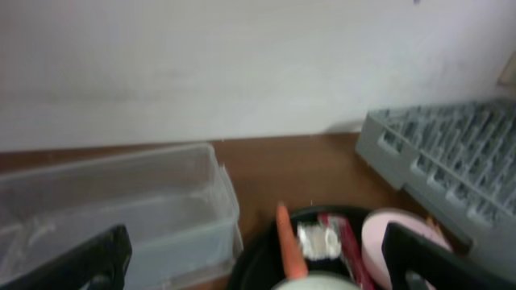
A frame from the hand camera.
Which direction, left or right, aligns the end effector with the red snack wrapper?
right
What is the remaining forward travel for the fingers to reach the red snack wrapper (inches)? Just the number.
10.5
